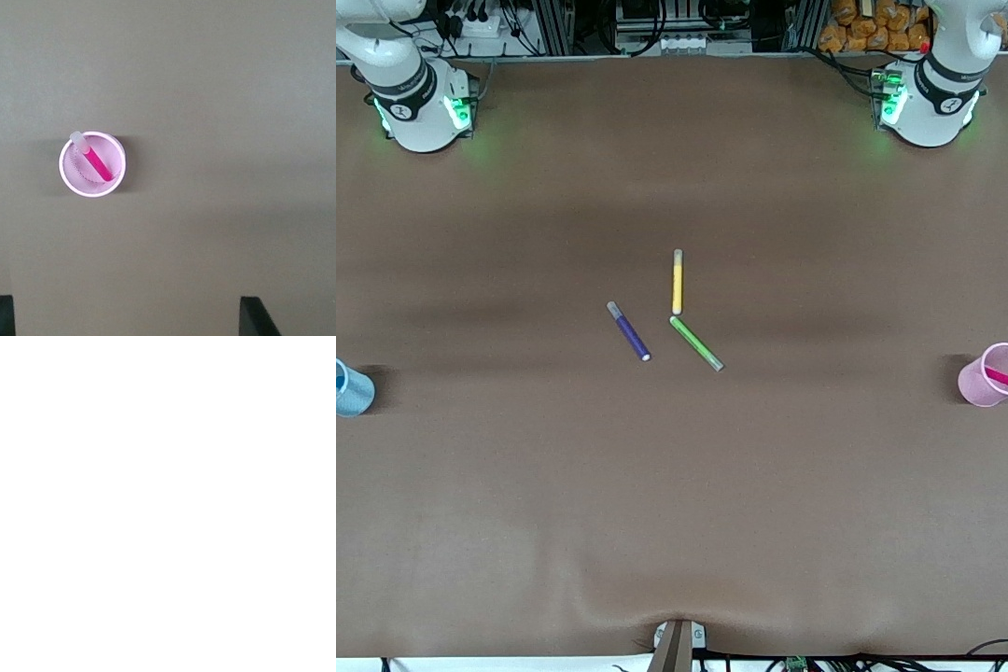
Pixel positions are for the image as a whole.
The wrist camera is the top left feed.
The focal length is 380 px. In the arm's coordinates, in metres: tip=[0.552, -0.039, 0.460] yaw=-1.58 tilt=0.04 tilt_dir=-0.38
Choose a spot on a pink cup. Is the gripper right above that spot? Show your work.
Pink cup: at (114, 186)
Where the gripper would land: (141, 198)
Gap right in the picture ~ -0.036 m
Gap up in the picture ~ 0.029 m
Picture right, in the arm's axes = (cos(yaw), sin(yaw)) = (cos(-1.58), sin(-1.58)) = (-0.009, -1.000)
Picture up, in the arm's axes = (-sin(yaw), cos(yaw)) = (1.000, -0.009)
Move = gap right * picture right + gap up * picture up = -0.036 * (-0.009, -1.000) + 0.029 * (1.000, -0.009) = (0.029, 0.036) m
Goal = tip + move = (0.552, -0.039) + (0.029, 0.036) = (0.581, -0.003) m
Distance to move = sqrt(0.029**2 + 0.036**2) = 0.046 m
Lined up (within 0.02 m)? 0.046 >= 0.02, so no
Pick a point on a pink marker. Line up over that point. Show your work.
Pink marker: at (98, 164)
Where the gripper would land: (141, 198)
Gap right in the picture ~ -0.063 m
Gap up in the picture ~ 0.058 m
Picture right, in the arm's axes = (cos(yaw), sin(yaw)) = (cos(-1.58), sin(-1.58)) = (-0.009, -1.000)
Picture up, in the arm's axes = (-sin(yaw), cos(yaw)) = (1.000, -0.009)
Move = gap right * picture right + gap up * picture up = -0.063 * (-0.009, -1.000) + 0.058 * (1.000, -0.009) = (0.059, 0.062) m
Goal = tip + move = (0.552, -0.039) + (0.059, 0.062) = (0.611, 0.023) m
Distance to move = sqrt(0.059**2 + 0.062**2) = 0.086 m
Lined up to begin with (within 0.02 m)? 0.086 >= 0.02, so no
